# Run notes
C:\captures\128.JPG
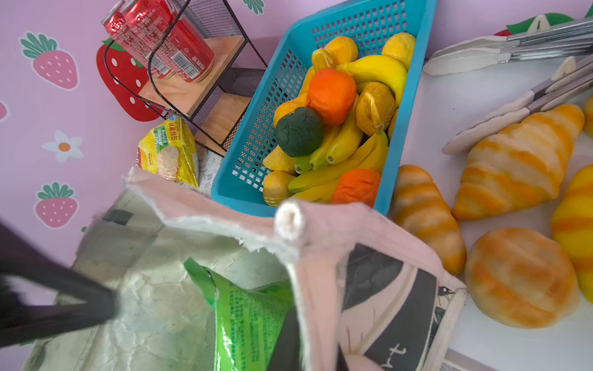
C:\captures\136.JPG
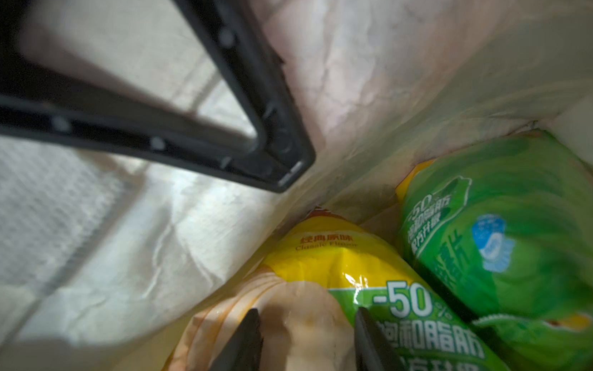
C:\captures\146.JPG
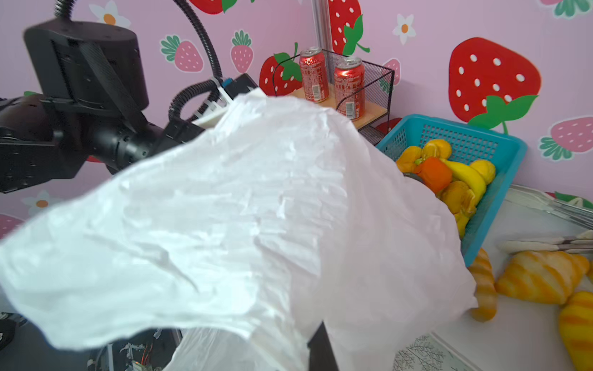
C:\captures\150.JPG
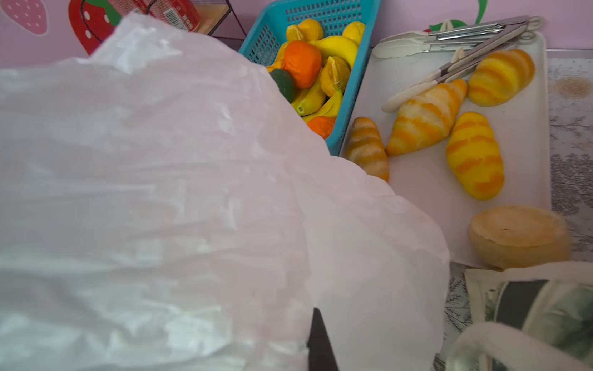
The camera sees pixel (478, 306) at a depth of 24.8 cm.
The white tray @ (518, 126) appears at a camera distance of 32.0 cm.
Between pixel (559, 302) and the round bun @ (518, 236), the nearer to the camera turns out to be pixel (559, 302).
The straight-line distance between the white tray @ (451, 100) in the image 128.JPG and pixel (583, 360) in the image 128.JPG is 28.6 cm.
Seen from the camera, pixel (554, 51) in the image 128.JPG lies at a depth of 27.1 cm.
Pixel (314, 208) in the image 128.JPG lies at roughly 7.8 cm from the camera.
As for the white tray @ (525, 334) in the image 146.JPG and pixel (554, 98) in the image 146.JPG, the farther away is pixel (554, 98) in the image 146.JPG.
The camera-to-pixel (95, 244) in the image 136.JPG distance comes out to 6.7 cm.
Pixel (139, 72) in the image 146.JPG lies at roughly 22.4 cm from the camera.
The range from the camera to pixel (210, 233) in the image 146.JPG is 7.1 cm.
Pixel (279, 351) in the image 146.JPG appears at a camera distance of 6.6 cm.
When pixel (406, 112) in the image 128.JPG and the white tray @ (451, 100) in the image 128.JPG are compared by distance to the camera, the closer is pixel (406, 112) in the image 128.JPG.
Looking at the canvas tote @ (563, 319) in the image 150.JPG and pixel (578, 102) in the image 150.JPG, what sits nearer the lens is the canvas tote @ (563, 319) in the image 150.JPG.
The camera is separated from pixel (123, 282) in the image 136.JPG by 7.6 cm.
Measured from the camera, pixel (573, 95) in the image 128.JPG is 24.3 cm away.
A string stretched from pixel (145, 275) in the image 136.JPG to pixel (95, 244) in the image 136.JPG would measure 1.7 cm.
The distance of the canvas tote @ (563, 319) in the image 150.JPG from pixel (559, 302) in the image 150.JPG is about 0.9 cm.
